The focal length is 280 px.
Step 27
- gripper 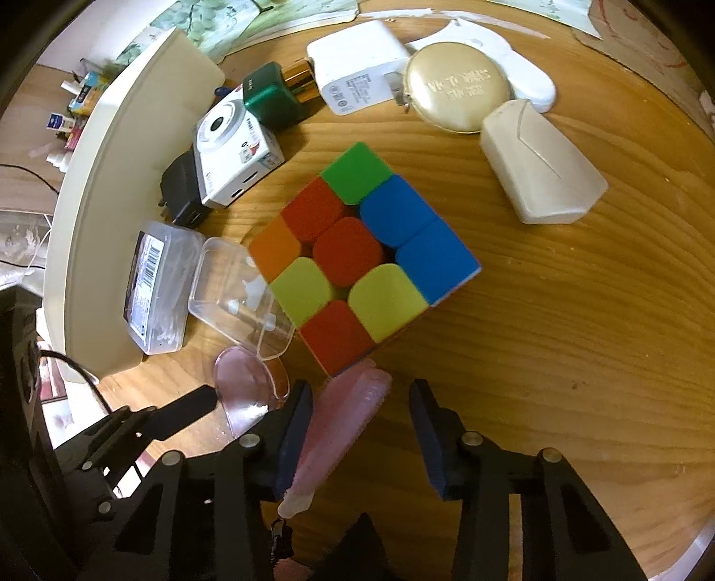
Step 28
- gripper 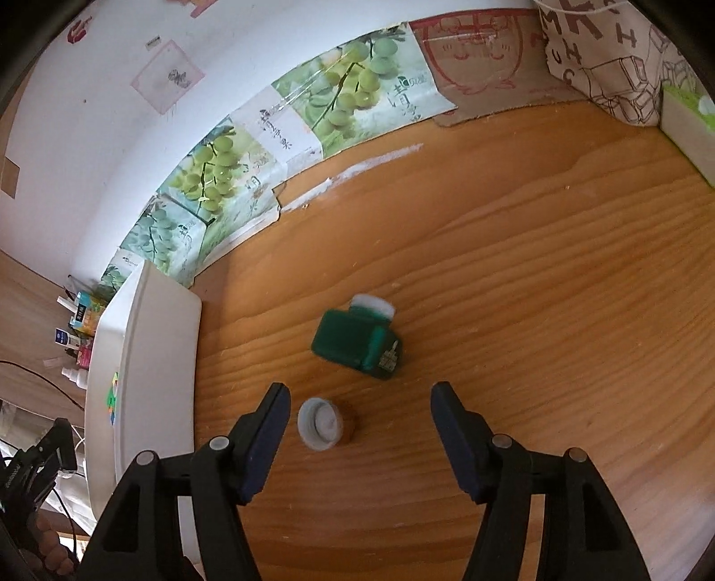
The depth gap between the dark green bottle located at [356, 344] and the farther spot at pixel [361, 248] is 6.9 centimetres.
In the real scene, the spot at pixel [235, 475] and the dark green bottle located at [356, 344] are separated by 8.1 centimetres, point to point.
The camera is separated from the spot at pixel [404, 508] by 12.2 centimetres.
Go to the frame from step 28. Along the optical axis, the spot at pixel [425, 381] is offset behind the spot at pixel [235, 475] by 8.2 centimetres.
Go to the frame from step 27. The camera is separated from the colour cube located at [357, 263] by 7.6 centimetres.
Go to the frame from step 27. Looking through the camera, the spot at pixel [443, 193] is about 11.9 centimetres away.
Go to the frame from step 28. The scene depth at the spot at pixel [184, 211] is 32.1 centimetres.
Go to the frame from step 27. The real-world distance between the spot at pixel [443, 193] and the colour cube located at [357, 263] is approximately 7.4 centimetres.
